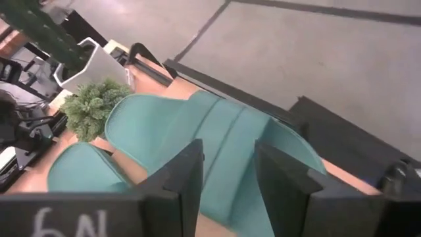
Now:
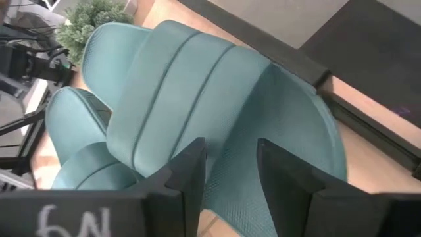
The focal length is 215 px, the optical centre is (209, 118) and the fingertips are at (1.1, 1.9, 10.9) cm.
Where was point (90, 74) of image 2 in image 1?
[114, 132]
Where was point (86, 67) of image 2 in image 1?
[110, 126]
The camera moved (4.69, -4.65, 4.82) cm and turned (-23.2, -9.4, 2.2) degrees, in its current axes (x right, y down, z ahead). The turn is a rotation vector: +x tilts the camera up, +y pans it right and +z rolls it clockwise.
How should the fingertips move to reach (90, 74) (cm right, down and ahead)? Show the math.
Match in image 1: (114, 132)
Lens distortion: small
Without the rotation = (114, 132) rotated by (23.2, 9.4, -2.2) degrees = (149, 47)
Disparity in x = 149 − 90 = 59 px
Pixels from centre = 149 − 209 = -60 px
Depth = (focal length × move right − pixels from centre × move ahead) / disparity = (215 × 4.69 − (-60) × 4.82) / 59 = (1008.35 − (-289.2)) / 59 = 1297.55 / 59 = 22.0 cm
Right of the camera = (x − centre x) × depth / focal length = (90 − 209) × 22.0 / 215 = -12.2 cm
Down from the camera = (y − centre y) × depth / focal length = (74 − 118) × 22.0 / 215 = -4.5 cm
From the fingertips = (right, down, depth) − fingertips = (-12.2, -4.5, 22.0) − (1.1, 1.9, 10.9) = (-13.3, -6.4, 11.1) cm
Between the fingers? no
